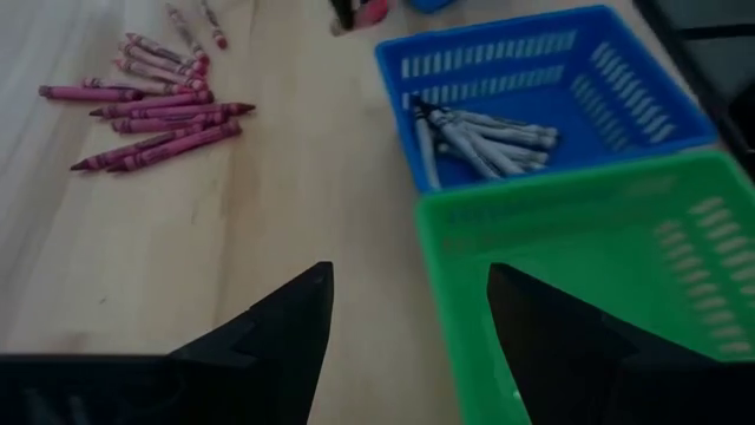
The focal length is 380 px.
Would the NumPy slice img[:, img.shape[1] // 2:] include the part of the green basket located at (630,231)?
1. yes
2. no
1.

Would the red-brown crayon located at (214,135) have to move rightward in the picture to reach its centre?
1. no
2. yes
2.

